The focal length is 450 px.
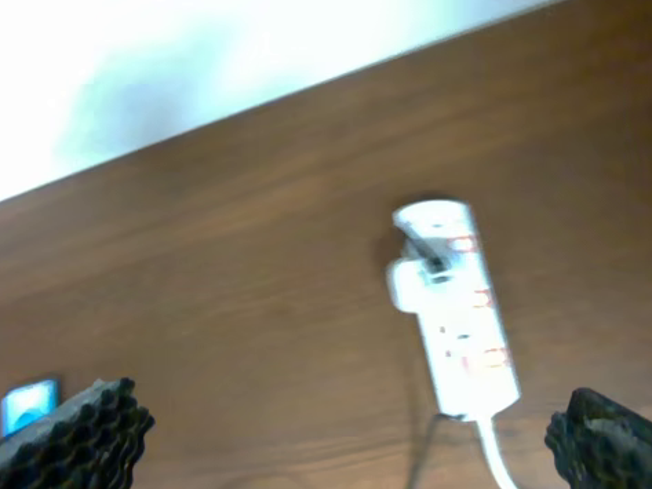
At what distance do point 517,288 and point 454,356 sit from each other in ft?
0.305

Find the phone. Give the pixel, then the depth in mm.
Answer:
(28,404), 552 mm

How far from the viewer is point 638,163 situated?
1.375 feet

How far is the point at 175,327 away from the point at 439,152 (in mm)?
359

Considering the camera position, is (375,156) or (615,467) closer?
(615,467)

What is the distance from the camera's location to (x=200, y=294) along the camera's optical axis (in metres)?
0.529

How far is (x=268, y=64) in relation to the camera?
502 millimetres

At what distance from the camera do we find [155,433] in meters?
0.504

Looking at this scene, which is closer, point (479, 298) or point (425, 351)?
point (479, 298)

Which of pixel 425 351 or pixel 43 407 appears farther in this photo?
pixel 43 407

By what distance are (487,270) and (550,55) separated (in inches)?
9.87

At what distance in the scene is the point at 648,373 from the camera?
376 millimetres

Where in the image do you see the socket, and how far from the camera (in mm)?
(458, 313), 410 mm

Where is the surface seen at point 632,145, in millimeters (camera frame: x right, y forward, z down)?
(306, 425, -100)

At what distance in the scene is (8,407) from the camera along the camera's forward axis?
22.14 inches

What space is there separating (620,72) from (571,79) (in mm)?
49

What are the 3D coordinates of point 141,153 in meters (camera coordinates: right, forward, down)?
(-0.243, 0.605, -0.120)

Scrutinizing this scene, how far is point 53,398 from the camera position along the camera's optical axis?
1.799ft

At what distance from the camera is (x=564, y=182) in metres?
0.436
